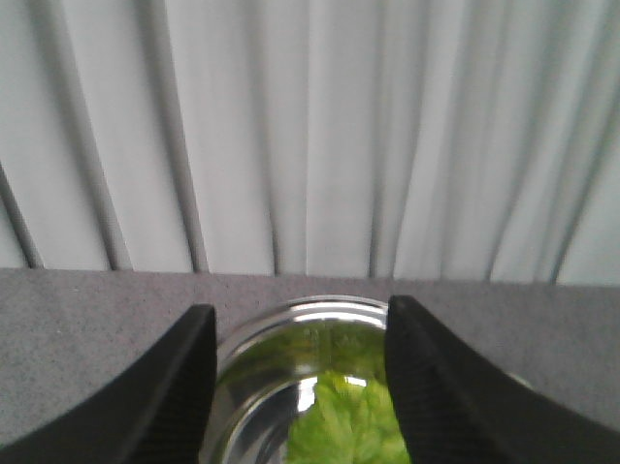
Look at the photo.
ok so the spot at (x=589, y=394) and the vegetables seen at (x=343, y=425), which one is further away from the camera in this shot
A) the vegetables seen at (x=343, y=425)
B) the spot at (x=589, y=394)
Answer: B) the spot at (x=589, y=394)
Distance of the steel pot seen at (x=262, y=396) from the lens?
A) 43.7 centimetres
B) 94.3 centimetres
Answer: A) 43.7 centimetres
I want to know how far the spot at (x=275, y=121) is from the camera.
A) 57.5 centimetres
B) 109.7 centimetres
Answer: A) 57.5 centimetres
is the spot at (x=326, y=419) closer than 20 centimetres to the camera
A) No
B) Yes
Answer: A) No
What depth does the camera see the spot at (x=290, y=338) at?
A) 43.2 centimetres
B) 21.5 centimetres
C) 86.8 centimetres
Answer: A) 43.2 centimetres
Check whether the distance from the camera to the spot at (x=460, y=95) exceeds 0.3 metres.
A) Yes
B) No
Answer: A) Yes
